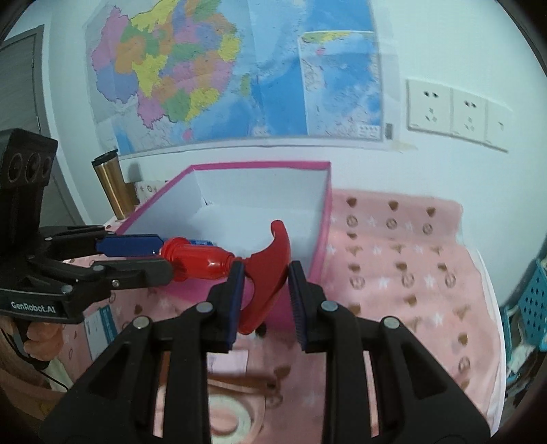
pixel [390, 158] camera range: 0.304m.
deeper of pixel [196, 295] and pixel [391, 169]: Pixel [391, 169].
pixel [287, 272] or pixel [148, 309] in front: Pixel [287, 272].
farther item, pixel [281, 125] vs pixel [158, 292]: Pixel [281, 125].
